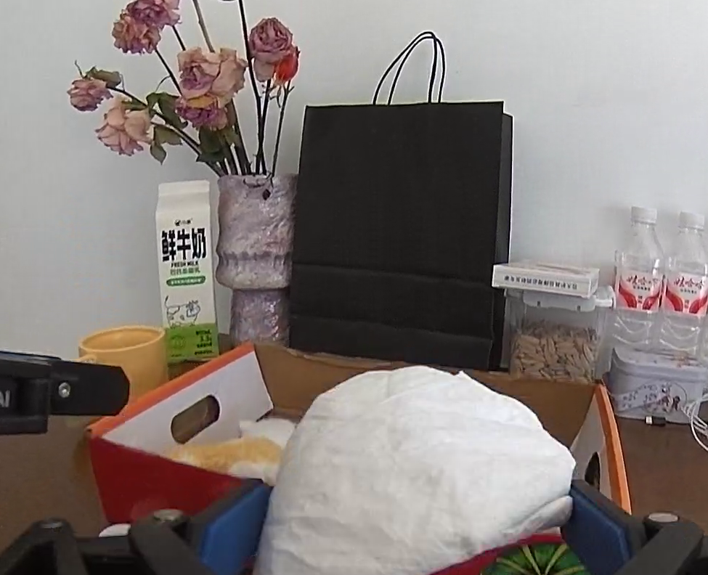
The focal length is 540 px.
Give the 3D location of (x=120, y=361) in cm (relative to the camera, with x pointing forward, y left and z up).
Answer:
(48.6, 22.7, -6.4)

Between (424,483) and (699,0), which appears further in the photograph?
(699,0)

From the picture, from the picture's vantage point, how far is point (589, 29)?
1.939 feet

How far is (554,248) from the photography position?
650 millimetres

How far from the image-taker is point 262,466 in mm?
312

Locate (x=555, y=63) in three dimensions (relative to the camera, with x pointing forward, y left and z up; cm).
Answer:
(61.6, -24.5, 29.4)

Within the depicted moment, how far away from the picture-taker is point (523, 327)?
0.572 metres

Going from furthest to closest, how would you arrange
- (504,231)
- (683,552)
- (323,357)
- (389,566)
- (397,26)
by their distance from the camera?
(397,26), (504,231), (323,357), (389,566), (683,552)

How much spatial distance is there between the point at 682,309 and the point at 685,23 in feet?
1.232

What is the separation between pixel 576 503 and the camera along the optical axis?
0.356 feet

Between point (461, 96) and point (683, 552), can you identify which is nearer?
point (683, 552)

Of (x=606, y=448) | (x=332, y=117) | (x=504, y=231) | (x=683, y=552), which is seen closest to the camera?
(x=683, y=552)

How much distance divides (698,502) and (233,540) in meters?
0.392

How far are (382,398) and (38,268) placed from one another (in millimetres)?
1170

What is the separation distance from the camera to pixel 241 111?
2.409 feet

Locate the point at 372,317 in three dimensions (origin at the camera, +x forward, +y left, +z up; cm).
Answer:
(64.0, -2.2, -3.6)

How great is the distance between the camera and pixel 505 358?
24.13 inches

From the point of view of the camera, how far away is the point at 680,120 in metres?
0.563

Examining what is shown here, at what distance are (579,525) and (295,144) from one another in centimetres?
73.1

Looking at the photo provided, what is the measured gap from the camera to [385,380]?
143 mm

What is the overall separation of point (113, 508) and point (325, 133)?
0.478 m

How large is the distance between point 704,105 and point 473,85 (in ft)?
0.988

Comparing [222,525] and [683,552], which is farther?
[222,525]
